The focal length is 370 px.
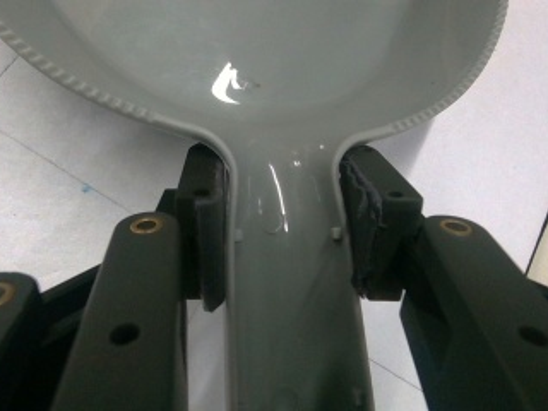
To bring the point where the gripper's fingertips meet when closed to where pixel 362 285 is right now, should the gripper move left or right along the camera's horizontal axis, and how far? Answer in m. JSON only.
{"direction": "right", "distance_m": 0.021}

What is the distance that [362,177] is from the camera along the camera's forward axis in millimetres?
89

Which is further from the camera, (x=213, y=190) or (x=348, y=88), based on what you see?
(x=348, y=88)

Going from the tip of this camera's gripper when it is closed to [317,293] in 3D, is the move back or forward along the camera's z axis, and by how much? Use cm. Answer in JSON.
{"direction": "back", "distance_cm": 1.9}

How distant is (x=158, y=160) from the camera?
4.85 inches

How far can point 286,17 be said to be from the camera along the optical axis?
138 mm

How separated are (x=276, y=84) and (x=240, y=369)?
0.093 m

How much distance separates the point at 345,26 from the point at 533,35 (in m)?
0.100

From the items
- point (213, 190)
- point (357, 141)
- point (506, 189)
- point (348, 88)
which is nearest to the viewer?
point (213, 190)

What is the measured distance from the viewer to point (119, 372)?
46mm

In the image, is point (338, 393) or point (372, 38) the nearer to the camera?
point (338, 393)

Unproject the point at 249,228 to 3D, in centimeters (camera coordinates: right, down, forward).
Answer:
(-0.6, 0.6, 9.4)

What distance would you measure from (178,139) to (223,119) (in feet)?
0.053

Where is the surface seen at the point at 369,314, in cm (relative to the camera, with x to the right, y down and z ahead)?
(3.4, 3.9, 13.4)

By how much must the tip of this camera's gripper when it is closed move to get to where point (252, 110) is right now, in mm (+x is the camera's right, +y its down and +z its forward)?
(-7, -28, 18)

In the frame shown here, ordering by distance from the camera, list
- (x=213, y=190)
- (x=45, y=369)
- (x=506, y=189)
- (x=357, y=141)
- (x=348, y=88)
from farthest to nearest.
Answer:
(x=506, y=189), (x=348, y=88), (x=357, y=141), (x=213, y=190), (x=45, y=369)

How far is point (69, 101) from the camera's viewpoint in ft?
0.388

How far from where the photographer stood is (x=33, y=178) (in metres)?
0.112

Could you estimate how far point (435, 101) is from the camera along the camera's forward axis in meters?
0.110

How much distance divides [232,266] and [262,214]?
0.050 feet

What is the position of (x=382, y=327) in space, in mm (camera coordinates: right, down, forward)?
(39, 44, 135)

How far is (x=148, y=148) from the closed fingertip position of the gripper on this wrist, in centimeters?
4.7

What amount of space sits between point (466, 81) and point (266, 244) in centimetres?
7.8

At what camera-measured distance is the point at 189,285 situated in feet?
0.279

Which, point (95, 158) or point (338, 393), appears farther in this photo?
point (95, 158)

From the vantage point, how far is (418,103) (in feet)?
0.369

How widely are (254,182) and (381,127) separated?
0.130ft
